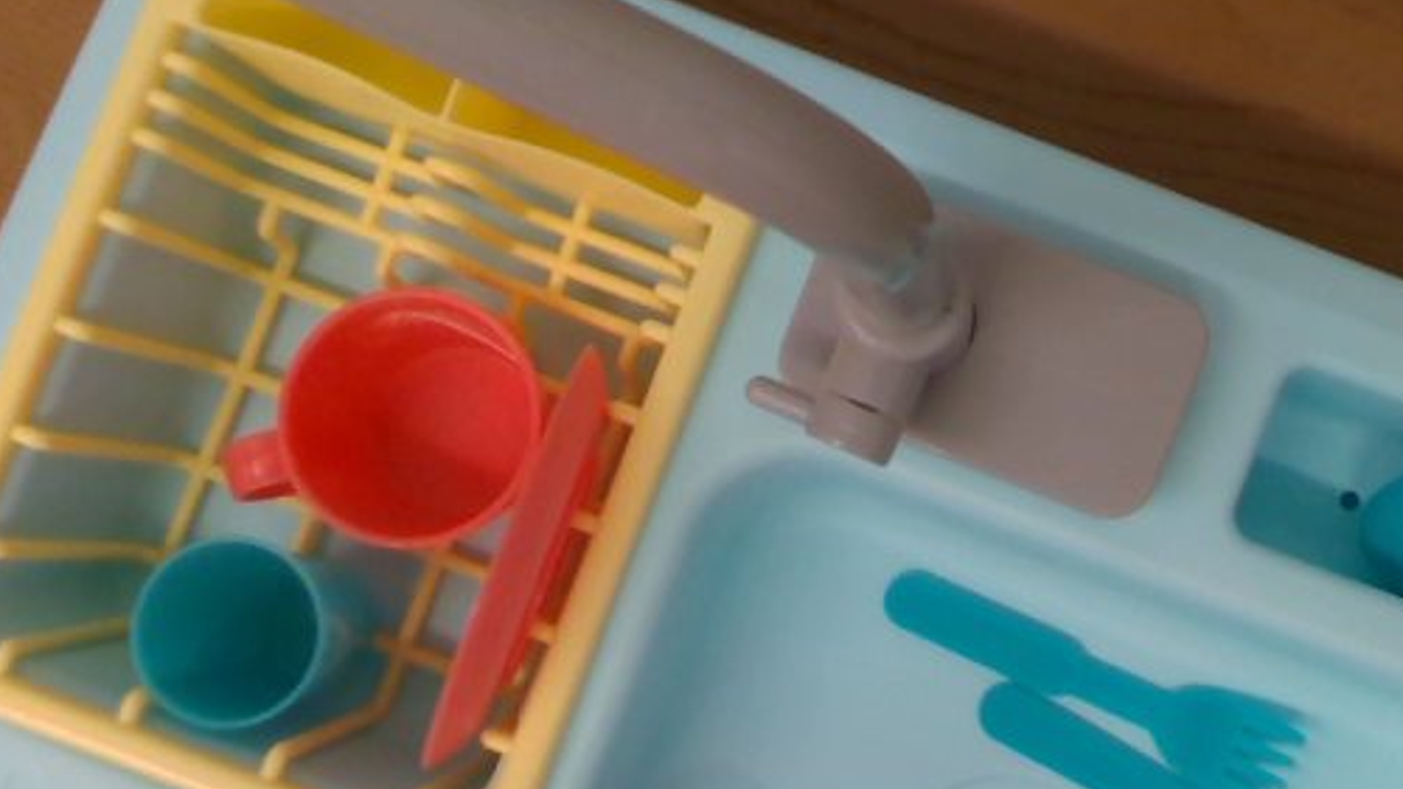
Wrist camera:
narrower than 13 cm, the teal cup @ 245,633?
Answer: Yes
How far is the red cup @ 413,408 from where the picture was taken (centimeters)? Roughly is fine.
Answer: Depth: 43 cm.
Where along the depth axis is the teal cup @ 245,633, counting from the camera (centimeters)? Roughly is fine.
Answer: Its depth is about 41 cm.
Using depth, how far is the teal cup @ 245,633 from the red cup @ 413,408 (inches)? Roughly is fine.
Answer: Looks like 3 in.
